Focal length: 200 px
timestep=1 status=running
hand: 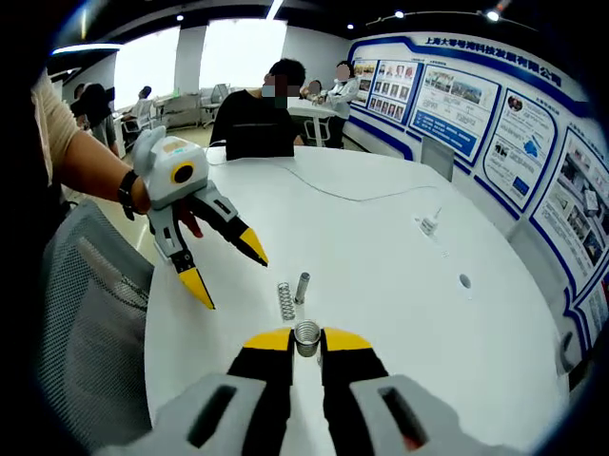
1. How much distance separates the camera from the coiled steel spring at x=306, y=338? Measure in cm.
Depth: 12 cm.
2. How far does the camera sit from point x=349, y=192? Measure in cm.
Close to 52 cm.
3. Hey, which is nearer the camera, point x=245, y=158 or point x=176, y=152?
Point x=176, y=152 is the nearer one.
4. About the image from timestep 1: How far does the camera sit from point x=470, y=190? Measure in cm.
Estimated at 160 cm.
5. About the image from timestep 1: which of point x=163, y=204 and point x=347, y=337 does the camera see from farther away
Point x=163, y=204 is further.
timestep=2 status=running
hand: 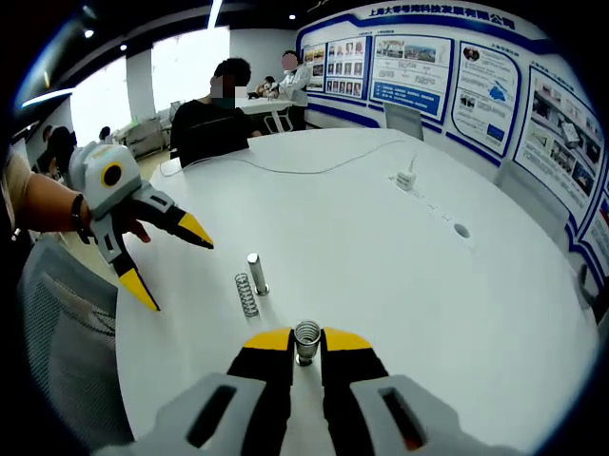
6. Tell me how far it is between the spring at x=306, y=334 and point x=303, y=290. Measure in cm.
Roughly 10 cm.
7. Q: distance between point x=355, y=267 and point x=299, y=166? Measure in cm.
The distance is about 31 cm.
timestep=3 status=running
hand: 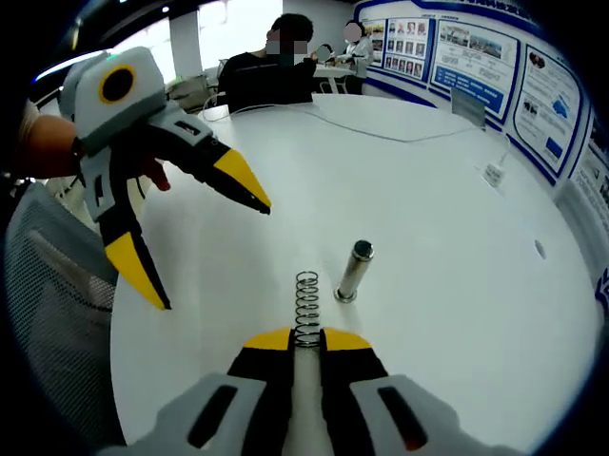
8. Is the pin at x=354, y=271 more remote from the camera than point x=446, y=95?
no
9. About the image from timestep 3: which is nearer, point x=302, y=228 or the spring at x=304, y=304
Looks like the spring at x=304, y=304.
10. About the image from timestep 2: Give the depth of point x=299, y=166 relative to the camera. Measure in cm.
About 47 cm.
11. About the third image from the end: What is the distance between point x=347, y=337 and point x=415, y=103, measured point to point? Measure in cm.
Straight line: 309 cm.
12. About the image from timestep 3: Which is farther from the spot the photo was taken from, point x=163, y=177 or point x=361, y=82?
Point x=361, y=82 is further away.
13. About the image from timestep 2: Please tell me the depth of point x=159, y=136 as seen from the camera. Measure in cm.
Its depth is about 296 cm.
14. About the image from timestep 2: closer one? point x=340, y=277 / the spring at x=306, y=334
Closer: the spring at x=306, y=334
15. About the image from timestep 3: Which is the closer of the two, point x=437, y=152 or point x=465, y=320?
Point x=465, y=320, by the look of it.
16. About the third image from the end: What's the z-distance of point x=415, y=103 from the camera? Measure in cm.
Maybe 205 cm.
